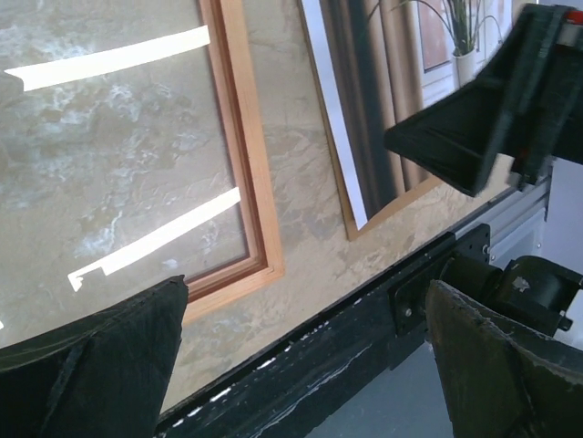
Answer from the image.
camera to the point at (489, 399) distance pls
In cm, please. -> Around 8.7cm
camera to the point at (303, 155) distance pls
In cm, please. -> Around 31.4cm
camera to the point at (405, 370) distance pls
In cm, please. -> Around 48.1cm
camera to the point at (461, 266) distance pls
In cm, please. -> Around 44.8cm
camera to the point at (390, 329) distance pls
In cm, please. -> Around 43.8cm
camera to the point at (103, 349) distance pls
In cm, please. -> Around 9.3cm
